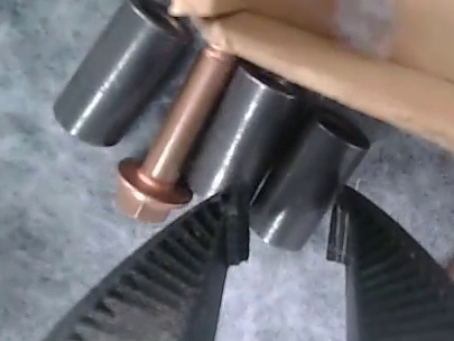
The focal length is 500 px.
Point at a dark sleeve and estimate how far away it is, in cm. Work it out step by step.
Pixel: (304, 176)
Edge pixels: (264, 242), (347, 120)
Apparent span = sqrt((347 - 264)**2 + (242 - 120)**2) = 148 px
Physical span ~ 4.0 cm
Depth = focal length * physical span / apparent span = 500 * 4.0 / 148 = 13.5 cm
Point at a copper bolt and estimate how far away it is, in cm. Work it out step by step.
Pixel: (169, 147)
Edge pixels: (142, 220), (195, 62)
Apparent span = sqrt((195 - 142)**2 + (220 - 62)**2) = 167 px
Physical span ~ 4.4 cm
Depth = focal length * physical span / apparent span = 500 * 4.4 / 167 = 13.2 cm
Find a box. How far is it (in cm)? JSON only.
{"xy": [399, 91], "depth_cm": 10.5}
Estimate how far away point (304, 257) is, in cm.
15.4
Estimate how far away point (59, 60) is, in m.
0.14
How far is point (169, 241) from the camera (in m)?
0.10
